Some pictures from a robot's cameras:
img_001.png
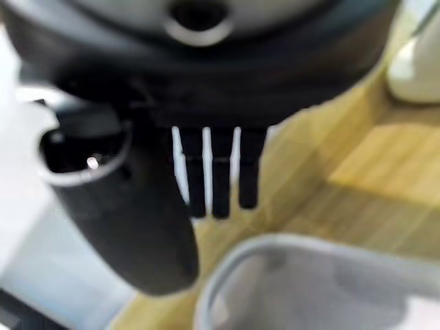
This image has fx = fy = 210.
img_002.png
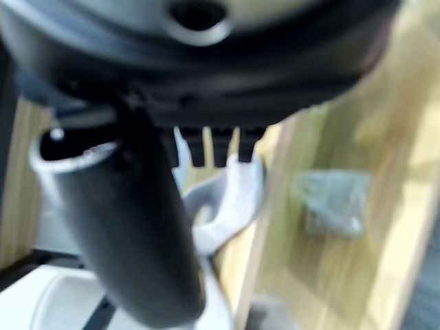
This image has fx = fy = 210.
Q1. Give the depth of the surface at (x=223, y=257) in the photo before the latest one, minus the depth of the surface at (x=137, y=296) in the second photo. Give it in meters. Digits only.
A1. 0.13

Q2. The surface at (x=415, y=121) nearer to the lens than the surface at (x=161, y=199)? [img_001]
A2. Nope.

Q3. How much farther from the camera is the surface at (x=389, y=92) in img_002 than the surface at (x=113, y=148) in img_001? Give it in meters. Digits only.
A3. 0.20

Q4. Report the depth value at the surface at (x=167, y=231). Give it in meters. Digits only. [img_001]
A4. 0.07

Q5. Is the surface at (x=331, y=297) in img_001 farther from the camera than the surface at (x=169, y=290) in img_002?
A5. Yep.

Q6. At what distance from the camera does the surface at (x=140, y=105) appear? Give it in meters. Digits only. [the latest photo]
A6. 0.06

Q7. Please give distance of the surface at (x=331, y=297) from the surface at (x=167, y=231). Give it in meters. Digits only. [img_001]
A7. 0.12

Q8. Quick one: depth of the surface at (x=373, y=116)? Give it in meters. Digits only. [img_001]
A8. 0.19

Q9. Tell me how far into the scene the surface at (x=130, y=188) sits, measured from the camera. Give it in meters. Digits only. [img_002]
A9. 0.06

